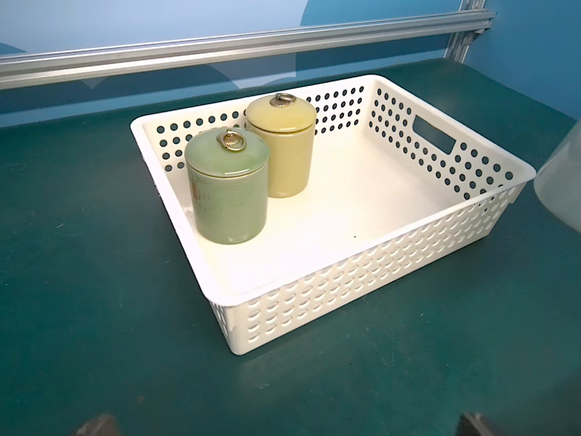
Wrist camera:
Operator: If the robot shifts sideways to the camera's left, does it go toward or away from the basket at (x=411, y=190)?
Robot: away from
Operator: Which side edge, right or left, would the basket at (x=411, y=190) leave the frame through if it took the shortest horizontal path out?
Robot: right
